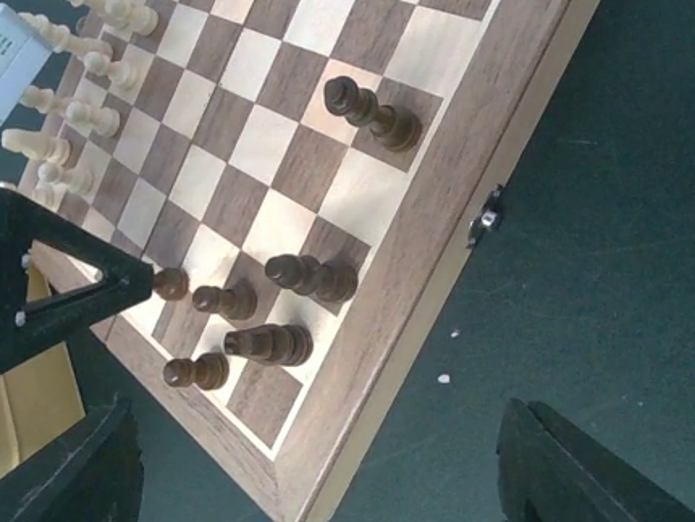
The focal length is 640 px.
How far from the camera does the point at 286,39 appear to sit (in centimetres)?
28.0

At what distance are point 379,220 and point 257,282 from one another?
6.3cm

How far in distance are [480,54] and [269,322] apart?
13.4 centimetres

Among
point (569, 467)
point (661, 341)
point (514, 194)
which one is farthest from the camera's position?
point (514, 194)

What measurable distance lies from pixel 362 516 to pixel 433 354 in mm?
71

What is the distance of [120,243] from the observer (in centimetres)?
32.7

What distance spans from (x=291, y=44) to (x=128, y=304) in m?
0.135

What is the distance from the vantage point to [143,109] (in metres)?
0.331

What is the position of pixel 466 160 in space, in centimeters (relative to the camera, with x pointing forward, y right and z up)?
(22.7, 4.2, 3.6)

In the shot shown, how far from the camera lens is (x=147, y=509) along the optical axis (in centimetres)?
32.7

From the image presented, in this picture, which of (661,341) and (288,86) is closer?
(661,341)

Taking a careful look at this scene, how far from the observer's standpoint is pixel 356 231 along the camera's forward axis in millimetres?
248

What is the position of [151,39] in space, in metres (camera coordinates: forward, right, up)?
(0.336, -0.109, 0.122)

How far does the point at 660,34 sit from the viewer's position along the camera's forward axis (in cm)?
21.9

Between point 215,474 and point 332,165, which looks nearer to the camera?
point 332,165

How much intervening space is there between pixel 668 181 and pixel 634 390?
0.069 metres

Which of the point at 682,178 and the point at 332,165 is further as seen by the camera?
the point at 332,165

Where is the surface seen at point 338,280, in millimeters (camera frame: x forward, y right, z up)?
(237, -4, -7)

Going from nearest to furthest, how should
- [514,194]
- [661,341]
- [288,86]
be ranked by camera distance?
[661,341], [514,194], [288,86]

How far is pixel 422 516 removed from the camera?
24.6 centimetres

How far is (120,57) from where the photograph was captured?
0.350 m

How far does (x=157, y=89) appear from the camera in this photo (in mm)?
326

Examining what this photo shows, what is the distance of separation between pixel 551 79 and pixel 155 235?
0.642ft
